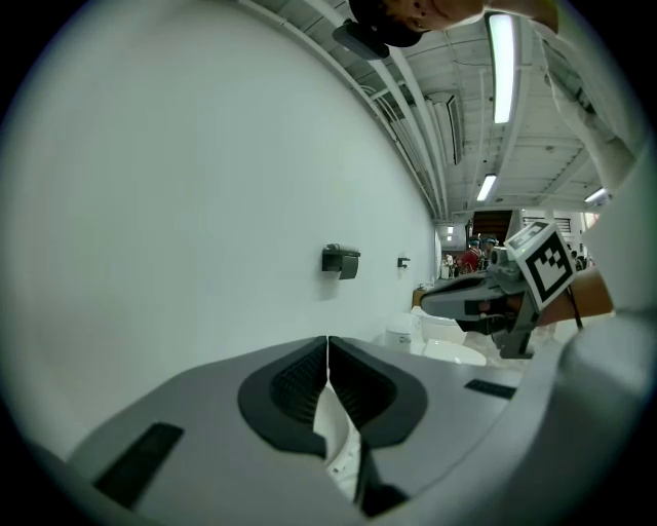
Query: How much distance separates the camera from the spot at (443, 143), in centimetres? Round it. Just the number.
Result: 142
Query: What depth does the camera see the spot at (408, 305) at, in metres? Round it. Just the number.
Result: 1.87
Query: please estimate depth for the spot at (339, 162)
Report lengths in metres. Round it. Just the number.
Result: 0.78
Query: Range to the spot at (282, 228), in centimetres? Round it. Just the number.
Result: 55
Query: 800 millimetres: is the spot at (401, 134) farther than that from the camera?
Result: Yes.
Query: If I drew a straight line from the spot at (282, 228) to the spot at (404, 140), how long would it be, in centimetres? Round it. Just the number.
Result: 201
